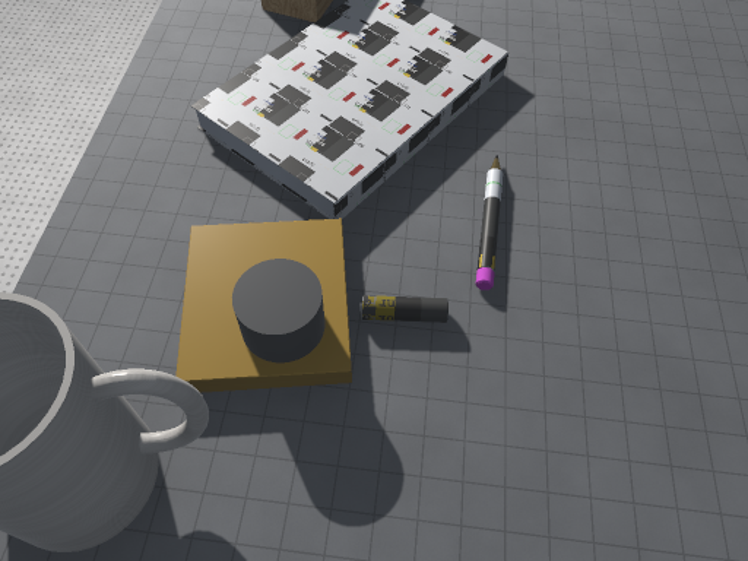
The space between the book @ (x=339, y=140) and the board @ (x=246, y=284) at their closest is 0.3 inches.
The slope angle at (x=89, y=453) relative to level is 90 deg.
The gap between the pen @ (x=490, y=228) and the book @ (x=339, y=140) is 1.8 inches.
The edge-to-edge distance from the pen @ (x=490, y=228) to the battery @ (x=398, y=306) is 0.9 inches.
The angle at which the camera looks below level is 57 deg.
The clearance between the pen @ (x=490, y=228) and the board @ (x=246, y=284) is 3.1 inches.
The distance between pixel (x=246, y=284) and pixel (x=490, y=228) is 6.3 inches.
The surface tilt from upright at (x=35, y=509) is 0 deg.
